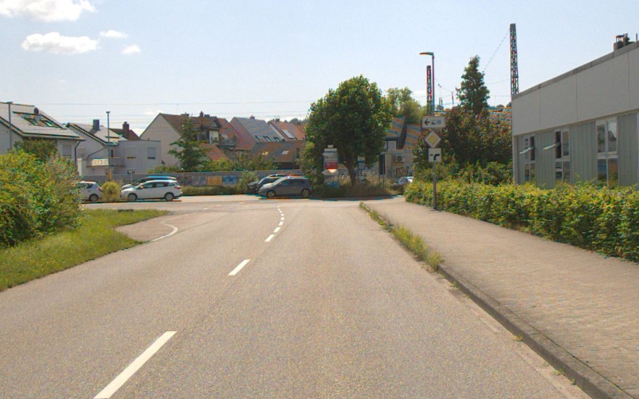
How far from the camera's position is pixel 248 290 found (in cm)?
1370

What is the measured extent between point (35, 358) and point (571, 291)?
255 inches

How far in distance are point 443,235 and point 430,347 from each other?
49.0ft

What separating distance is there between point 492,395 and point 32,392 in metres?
3.47

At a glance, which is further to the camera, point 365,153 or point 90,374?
point 365,153

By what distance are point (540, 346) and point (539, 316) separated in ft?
4.28

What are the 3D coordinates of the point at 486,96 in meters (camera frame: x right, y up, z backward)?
(10.69, 6.28, -61.11)

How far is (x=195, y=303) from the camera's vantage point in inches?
480

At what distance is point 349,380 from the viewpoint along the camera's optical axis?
7.58 m

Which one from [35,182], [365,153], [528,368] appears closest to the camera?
[528,368]

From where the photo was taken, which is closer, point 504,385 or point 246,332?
point 504,385

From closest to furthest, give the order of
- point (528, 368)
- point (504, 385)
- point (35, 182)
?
point (504, 385) < point (528, 368) < point (35, 182)

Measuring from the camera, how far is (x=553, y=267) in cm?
1469

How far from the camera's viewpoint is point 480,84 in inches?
2409

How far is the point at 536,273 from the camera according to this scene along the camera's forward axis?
1399 cm

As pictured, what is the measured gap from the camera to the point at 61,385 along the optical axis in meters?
7.51

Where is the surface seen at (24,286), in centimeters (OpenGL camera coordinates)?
(-493, -138, -1625)

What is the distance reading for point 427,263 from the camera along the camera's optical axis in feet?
59.2

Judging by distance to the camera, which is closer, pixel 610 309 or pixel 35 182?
pixel 610 309

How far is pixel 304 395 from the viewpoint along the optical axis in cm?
699

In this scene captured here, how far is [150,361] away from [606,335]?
13.4 ft

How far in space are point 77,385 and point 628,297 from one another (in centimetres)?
635

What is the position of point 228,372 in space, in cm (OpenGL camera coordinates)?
(-73, -133, -781)
